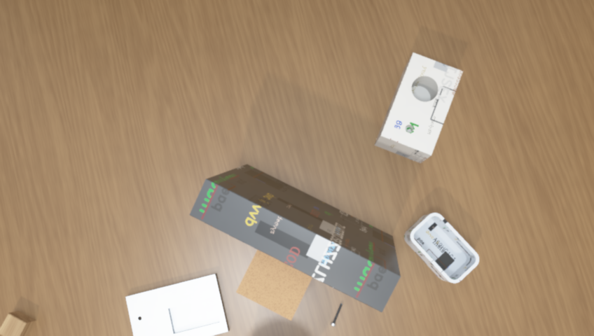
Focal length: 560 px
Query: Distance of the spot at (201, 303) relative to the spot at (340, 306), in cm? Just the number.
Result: 14.7
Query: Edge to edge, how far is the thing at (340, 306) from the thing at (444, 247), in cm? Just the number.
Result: 9.4
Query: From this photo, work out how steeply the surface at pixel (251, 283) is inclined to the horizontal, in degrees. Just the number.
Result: 0
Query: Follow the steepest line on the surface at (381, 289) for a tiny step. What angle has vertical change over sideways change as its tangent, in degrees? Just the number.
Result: 14
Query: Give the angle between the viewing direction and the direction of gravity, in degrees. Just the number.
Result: 8
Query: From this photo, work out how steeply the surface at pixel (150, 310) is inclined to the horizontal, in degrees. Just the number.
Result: 0
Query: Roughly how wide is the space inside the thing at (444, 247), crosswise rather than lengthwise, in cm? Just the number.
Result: 3.4
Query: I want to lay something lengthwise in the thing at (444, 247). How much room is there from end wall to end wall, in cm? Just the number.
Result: 6.2
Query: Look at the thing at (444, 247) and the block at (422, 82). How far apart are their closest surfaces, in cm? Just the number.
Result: 5.6
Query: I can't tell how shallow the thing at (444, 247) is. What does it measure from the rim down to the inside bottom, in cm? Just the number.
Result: 3.5
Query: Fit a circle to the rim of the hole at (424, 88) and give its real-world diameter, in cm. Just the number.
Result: 2.7
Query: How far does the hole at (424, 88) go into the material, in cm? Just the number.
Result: 3.6
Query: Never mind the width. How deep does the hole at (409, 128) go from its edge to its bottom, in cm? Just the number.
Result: 1.0
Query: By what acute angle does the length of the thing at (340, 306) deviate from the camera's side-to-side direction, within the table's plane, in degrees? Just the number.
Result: 67
